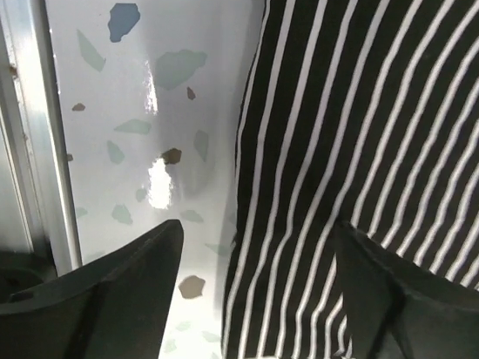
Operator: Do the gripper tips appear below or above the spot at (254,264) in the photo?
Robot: above
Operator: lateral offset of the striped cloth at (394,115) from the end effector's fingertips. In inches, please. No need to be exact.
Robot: 2 in right
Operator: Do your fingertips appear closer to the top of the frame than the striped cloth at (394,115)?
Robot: no
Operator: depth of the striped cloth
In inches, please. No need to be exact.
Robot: ~6 in
